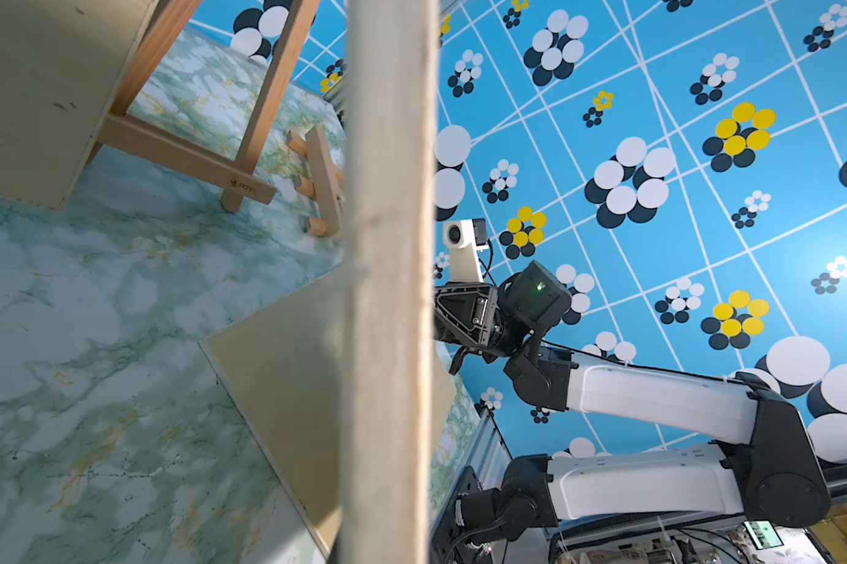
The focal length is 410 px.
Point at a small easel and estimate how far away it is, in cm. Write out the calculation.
Pixel: (322, 187)
Edge pixels: (310, 129), (331, 238)
Apparent span = sqrt((331 - 310)^2 + (238 - 129)^2) = 111 px
Real span: about 18.4 cm
Depth = focal length * real span / apparent span = 410 * 18.4 / 111 = 68.0 cm
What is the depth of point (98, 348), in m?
0.303
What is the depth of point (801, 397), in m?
0.657
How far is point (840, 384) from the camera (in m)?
0.634
